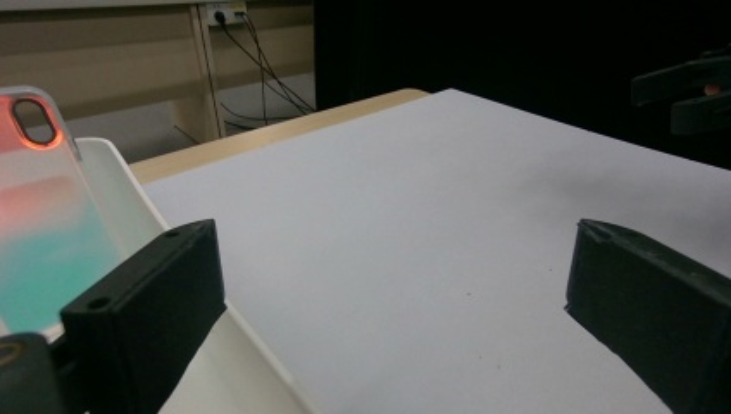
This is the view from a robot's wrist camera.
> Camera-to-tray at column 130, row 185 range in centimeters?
21.6 centimeters
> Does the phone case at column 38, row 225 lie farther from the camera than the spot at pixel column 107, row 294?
Yes
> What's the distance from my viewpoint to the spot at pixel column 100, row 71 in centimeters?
128.4 centimeters
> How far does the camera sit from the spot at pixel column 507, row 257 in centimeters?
31.9 centimeters
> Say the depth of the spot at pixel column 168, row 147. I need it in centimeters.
183.4 centimeters
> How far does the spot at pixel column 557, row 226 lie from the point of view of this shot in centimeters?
36.0 centimeters
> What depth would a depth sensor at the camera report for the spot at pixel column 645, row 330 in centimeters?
7.2 centimeters
